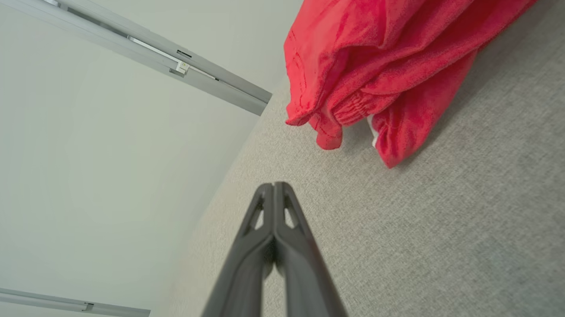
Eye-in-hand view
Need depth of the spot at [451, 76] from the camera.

5.6 in

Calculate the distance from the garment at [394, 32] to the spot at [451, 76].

1.6 in

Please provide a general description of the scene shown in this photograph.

A crumpled red fabric item, apparently a garment with a gathered section, lies on a grey textured surface at the upper right. The dark, tapered fingers of a gripper extend upward from the bottom of the view. Pale, smooth panels with metallic rails occupy the left side.

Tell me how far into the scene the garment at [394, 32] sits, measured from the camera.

4.8 in

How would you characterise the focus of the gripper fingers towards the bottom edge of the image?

Blurred and out of focus

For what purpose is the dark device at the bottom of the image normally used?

Grasping and holding objects

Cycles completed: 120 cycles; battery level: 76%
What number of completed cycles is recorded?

120 cycles

